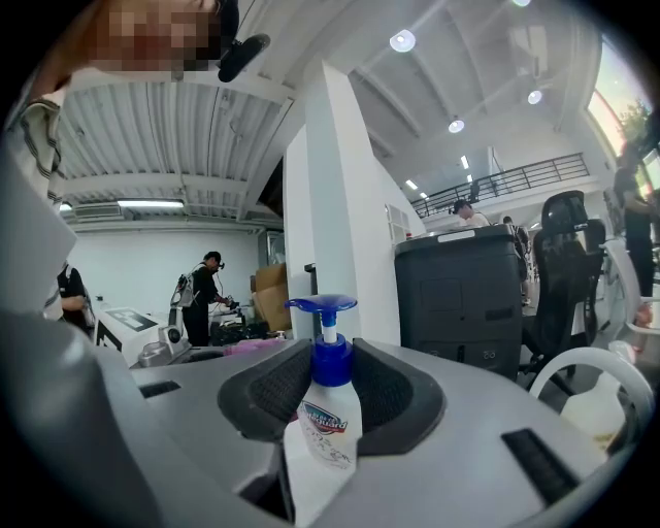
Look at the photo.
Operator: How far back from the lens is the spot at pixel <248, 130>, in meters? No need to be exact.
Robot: 1.32 meters
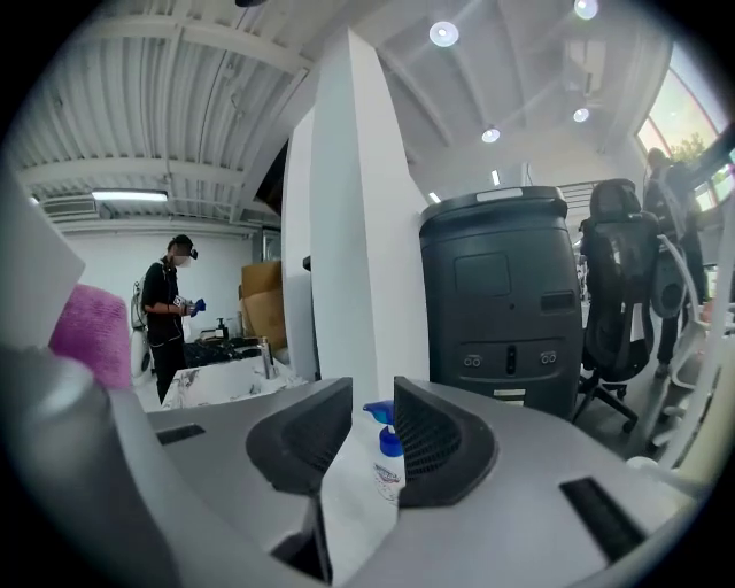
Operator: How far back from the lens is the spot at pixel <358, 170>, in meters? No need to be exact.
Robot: 0.32 meters
